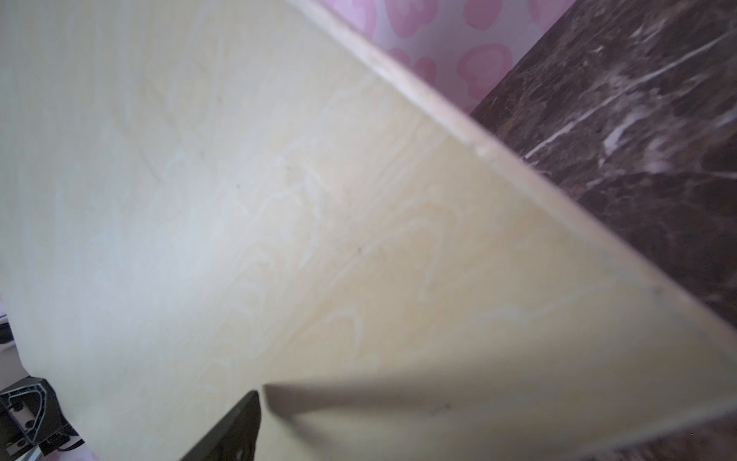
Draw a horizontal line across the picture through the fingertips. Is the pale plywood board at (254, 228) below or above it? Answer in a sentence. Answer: In the picture, the pale plywood board at (254, 228) is above the fingertips.
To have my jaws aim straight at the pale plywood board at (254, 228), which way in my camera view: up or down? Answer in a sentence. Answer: Move up in the image.
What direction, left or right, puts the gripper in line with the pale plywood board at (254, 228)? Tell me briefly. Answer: Left, judging by the image.
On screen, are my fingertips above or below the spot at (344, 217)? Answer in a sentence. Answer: The fingertips appear below the spot at (344, 217) in the image.
